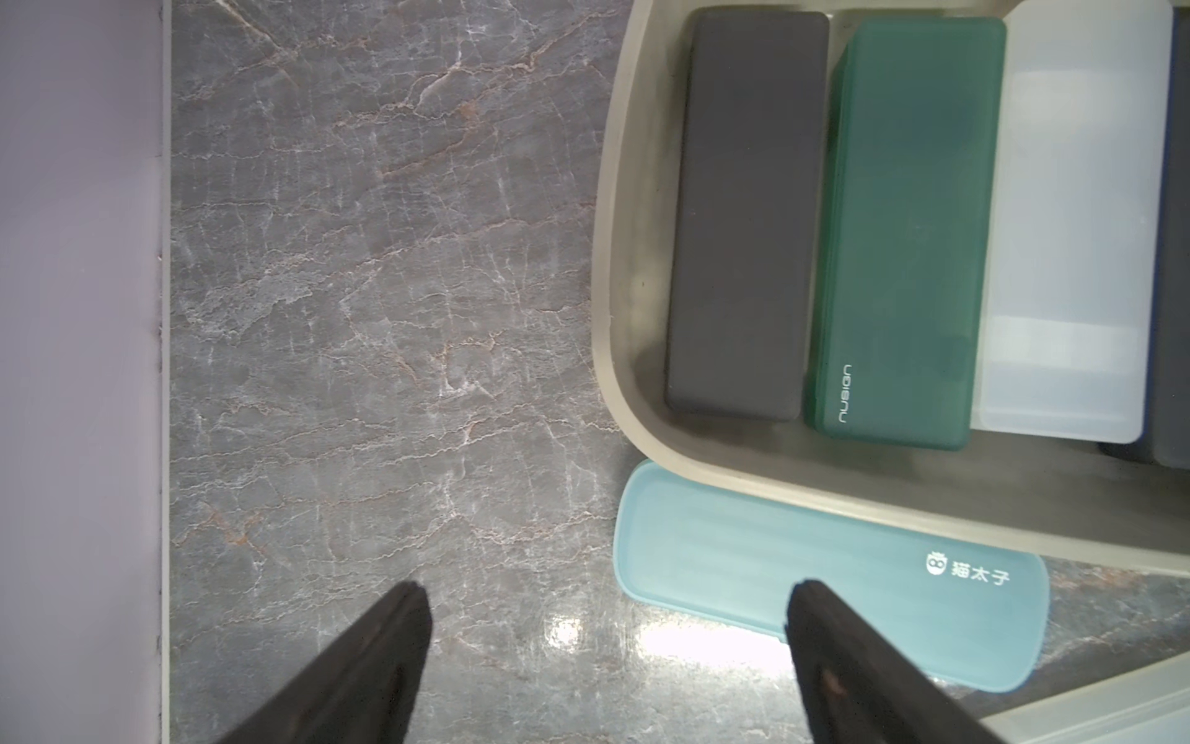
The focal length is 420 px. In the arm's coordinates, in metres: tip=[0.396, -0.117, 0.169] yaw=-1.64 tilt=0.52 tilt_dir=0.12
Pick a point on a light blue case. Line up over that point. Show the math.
Light blue case: pixel (713, 553)
Spot straight below the gripper: (626, 466)
Gap right in the image ≈ 0.048 m
Gap up in the image ≈ -0.041 m
Image right, in the arm's axes = (cos(yaw), sin(yaw)) = (cos(-1.64), sin(-1.64)) = (-0.069, -0.998)
Image up, in the arm's axes = (-sin(yaw), cos(yaw)) = (0.998, -0.069)
Move = gap right × image right + gap up × image up = 0.048 × (-0.069, -0.998) + (-0.041) × (0.998, -0.069) = (-0.044, -0.045) m
New position = tip + move = (0.396, -0.117) + (-0.044, -0.045) = (0.352, -0.162) m
Length of the move = √((-0.044)² + (-0.045)²) = 0.063 m
Already lined up (within 0.02 m)? 0.063 ≥ 0.02, so no
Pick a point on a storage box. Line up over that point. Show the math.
Storage box: pixel (1031, 494)
Spot straight below the gripper: (626, 466)
Gap right in the image ≈ 0.212 m
Gap up in the image ≈ -0.009 m
Image right, in the arm's axes = (cos(yaw), sin(yaw)) = (cos(-1.64), sin(-1.64)) = (-0.069, -0.998)
Image up, in the arm's axes = (-sin(yaw), cos(yaw)) = (0.998, -0.069)
Move = gap right × image right + gap up × image up = 0.212 × (-0.069, -0.998) + (-0.009) × (0.998, -0.069) = (-0.024, -0.211) m
New position = tip + move = (0.396, -0.117) + (-0.024, -0.211) = (0.372, -0.328) m
Length of the move = √((-0.024)² + (-0.211)²) = 0.212 m
Already lined up (within 0.02 m)? 0.212 ≥ 0.02, so no
